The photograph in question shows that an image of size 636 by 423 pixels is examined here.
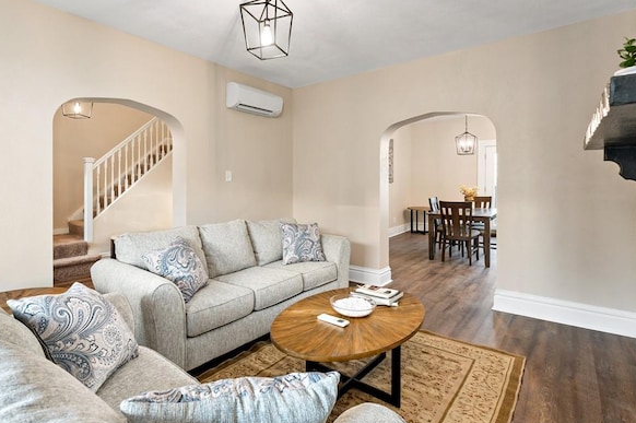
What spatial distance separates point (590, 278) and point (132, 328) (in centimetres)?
351

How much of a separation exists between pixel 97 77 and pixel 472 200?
19.8 ft

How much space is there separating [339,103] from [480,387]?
3.48 m

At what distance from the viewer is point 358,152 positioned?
14.1 ft

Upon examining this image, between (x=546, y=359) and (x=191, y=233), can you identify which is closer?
(x=546, y=359)

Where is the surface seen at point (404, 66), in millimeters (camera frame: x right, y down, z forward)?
(987, -1647, 3884)

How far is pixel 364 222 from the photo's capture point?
433 cm

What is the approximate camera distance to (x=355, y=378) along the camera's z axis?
2022mm

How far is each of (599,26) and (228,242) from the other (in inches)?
144

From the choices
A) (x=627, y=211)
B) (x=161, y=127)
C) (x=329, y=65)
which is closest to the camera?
(x=627, y=211)

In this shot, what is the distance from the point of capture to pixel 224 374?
224 centimetres

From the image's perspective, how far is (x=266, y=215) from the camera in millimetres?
4511

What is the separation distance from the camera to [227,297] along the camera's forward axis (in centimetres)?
239

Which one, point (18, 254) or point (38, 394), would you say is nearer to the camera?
point (38, 394)

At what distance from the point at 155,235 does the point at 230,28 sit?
6.20 ft

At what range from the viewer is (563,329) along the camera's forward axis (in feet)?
9.50

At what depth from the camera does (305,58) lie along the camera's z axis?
12.2ft

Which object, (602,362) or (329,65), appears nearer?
(602,362)

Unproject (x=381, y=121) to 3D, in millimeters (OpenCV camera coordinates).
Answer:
(767, -1072, 4098)

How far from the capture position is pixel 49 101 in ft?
8.71

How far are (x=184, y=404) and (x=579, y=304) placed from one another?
3463 mm

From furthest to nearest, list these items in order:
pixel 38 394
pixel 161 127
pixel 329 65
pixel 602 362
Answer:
pixel 161 127
pixel 329 65
pixel 602 362
pixel 38 394

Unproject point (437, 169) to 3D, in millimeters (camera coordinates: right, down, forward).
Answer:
(2933, -1015, 8352)
